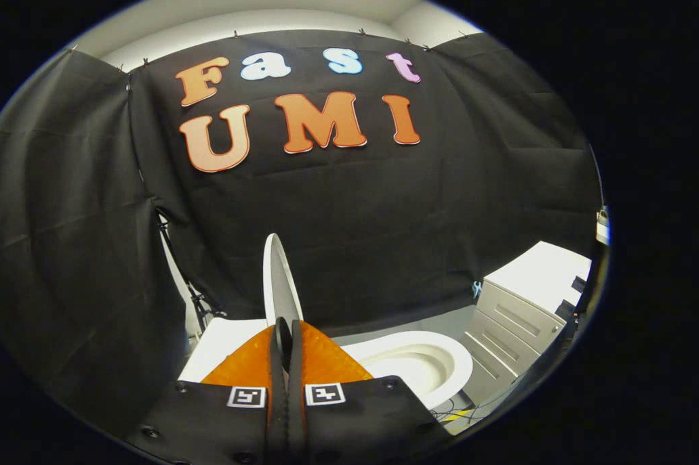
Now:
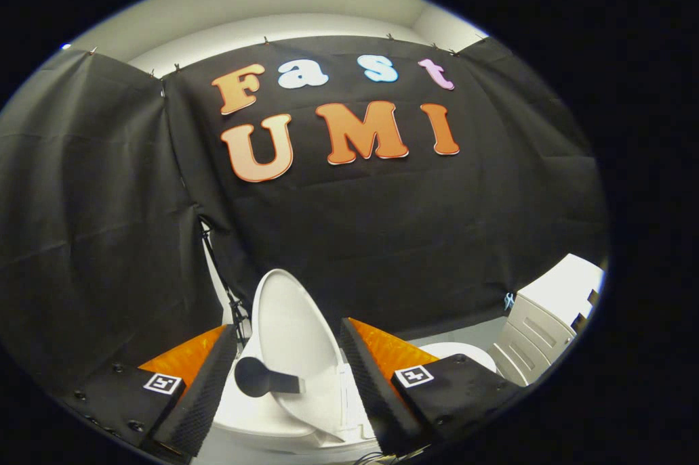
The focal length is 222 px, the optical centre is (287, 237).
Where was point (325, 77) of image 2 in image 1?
[287, 69]
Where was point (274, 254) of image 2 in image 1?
[233, 245]
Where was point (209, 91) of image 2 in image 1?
[172, 83]
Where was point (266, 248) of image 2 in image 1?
[224, 239]
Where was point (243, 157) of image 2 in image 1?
[200, 148]
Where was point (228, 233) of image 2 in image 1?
[186, 225]
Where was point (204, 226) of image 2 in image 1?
[161, 218]
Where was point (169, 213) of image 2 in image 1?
[126, 206]
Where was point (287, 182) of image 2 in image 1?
[243, 171]
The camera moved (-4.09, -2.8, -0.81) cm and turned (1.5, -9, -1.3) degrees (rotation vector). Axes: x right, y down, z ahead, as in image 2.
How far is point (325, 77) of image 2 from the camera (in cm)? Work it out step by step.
Match in image 1: (287, 69)
Lens distortion: too large to triangulate
Estimated depth: about 82.3 cm
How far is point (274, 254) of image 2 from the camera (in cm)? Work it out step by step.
Match in image 1: (233, 245)
Lens distortion: small
With the camera's turn undone = (233, 245) rotated by (-1.5, 9, 1.3) degrees = (269, 250)
Shift in x = 269 - 274 = -5 px, too small to triangulate
Estimated depth: about 122.5 cm
